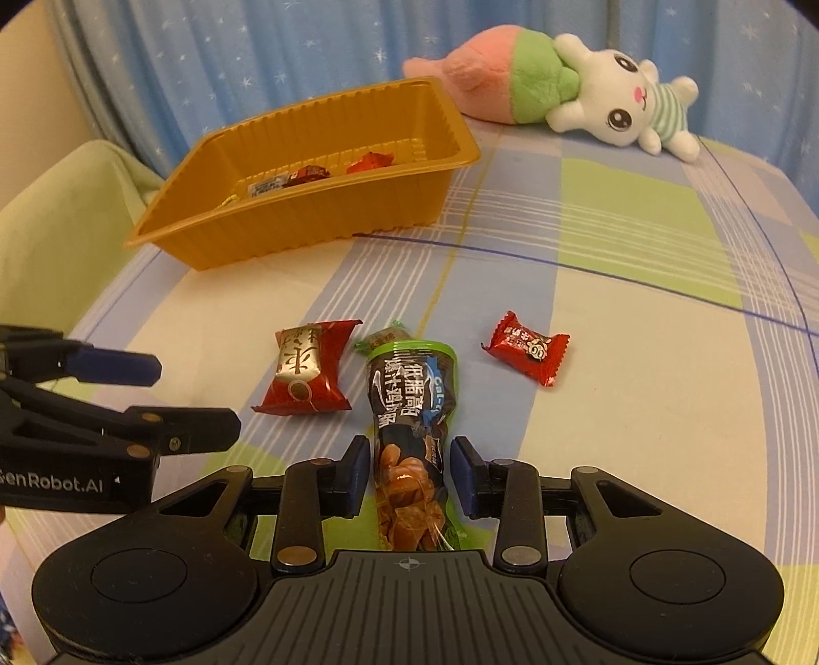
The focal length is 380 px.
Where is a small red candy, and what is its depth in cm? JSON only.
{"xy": [536, 354], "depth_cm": 18.5}
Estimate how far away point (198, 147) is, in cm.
33.1
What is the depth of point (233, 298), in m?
0.266
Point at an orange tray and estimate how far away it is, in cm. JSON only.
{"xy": [408, 118], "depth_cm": 35.4}
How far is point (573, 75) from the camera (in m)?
0.314
